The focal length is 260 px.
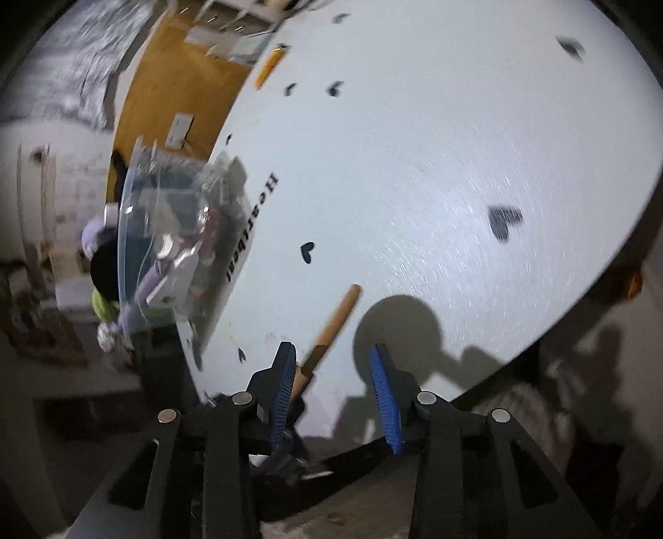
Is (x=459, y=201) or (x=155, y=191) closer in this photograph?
(x=459, y=201)

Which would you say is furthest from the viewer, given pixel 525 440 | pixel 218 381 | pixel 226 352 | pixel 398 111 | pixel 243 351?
pixel 218 381

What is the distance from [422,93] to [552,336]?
0.232 meters

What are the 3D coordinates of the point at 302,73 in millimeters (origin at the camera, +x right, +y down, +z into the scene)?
(-50, -330, 295)

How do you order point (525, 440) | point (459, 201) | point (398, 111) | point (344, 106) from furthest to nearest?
point (344, 106), point (398, 111), point (459, 201), point (525, 440)

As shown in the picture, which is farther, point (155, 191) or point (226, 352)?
point (226, 352)

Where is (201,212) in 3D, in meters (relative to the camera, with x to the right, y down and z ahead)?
(-0.209, -0.115, 0.352)

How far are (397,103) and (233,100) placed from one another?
106.5 cm

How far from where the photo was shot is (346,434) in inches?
10.25

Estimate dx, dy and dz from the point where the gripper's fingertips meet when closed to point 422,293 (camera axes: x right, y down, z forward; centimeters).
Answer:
(7.0, -3.0, 6.9)

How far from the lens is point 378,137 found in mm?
217

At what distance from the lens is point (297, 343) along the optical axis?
31.1 centimetres

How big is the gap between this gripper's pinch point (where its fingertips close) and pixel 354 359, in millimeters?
127

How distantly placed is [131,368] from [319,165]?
2135 millimetres

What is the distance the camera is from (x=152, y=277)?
36.5 centimetres

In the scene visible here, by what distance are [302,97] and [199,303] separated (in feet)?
1.521

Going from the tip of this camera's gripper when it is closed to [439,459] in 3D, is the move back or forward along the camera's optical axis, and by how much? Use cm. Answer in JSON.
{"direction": "back", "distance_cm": 7.8}

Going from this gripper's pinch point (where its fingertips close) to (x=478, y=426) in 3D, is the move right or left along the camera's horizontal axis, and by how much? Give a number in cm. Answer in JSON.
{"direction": "right", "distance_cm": 4.4}

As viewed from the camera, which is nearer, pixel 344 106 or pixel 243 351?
pixel 344 106

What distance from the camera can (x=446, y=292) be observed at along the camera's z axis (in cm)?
18.4

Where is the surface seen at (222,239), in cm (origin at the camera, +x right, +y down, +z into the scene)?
(-19.8, -8.1, 41.8)

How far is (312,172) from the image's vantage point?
0.283 meters

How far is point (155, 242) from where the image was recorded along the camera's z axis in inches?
12.69

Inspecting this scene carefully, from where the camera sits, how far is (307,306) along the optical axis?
296 millimetres

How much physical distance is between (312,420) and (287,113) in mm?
436

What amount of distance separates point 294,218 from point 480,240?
218mm

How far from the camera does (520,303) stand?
5.65 inches
